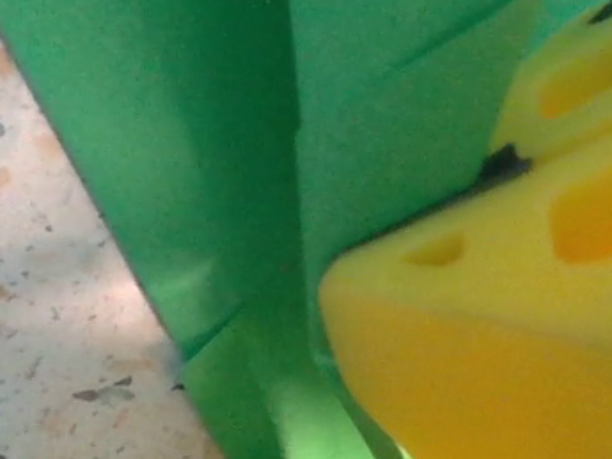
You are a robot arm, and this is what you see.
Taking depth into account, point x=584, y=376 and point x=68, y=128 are 2 in apart.
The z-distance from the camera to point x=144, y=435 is 3 in.
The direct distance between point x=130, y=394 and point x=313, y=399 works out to 1 in.
